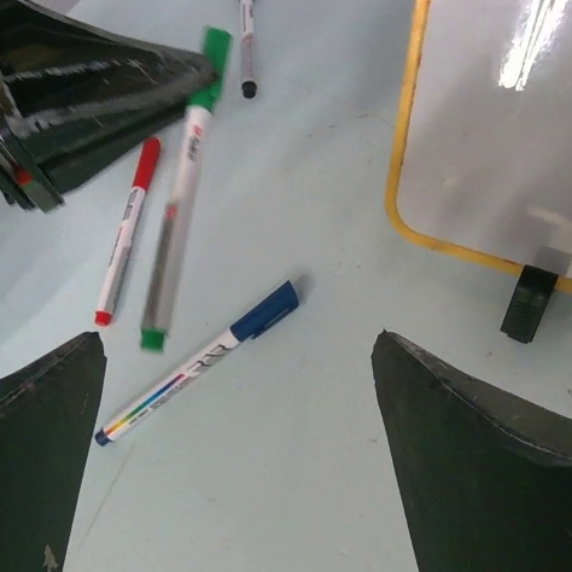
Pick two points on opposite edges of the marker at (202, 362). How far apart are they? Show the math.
Physical size ≈ 14.1 cm
Endpoints: (99, 443), (294, 292)
Size in the image = √((294 - 99)² + (443 - 292)²) = 247 px
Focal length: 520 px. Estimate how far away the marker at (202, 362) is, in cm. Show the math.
Distance from the camera = focal length · physical size / size in the image = 520 · 14.1 / 247 = 29.7 cm
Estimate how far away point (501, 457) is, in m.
0.08
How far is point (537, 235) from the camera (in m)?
0.21
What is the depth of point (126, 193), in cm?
37.8
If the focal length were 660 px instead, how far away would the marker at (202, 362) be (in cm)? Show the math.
Distance from the camera = focal length · physical size / size in the image = 660 · 14.1 / 247 = 37.7 cm
